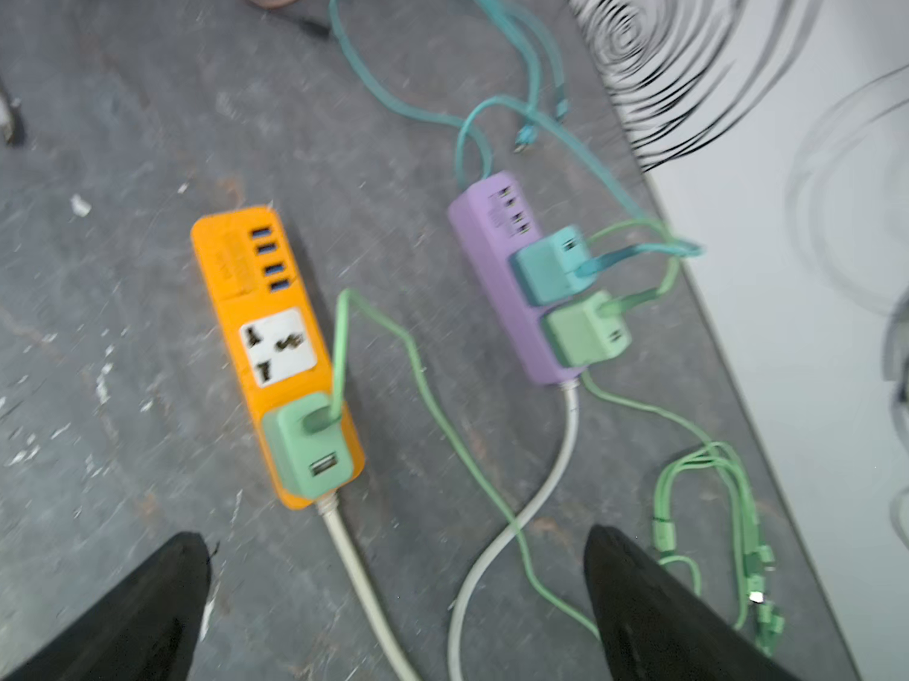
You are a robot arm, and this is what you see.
If you stood in front of the camera, facing it, which way, left or right, would you turn your head to look straight at the green plug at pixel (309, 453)? right
In the camera view, does sliding the purple power strip at pixel (491, 217) toward the orange power strip at pixel (249, 269) mean moving it left or right? left
After rotating the image 360 degrees, is the green plug on the left or right of the purple power strip at pixel (491, 217)? left
Which would a tape measure from the camera show a bigger reading for, the purple power strip at pixel (491, 217) or the green plug? the purple power strip
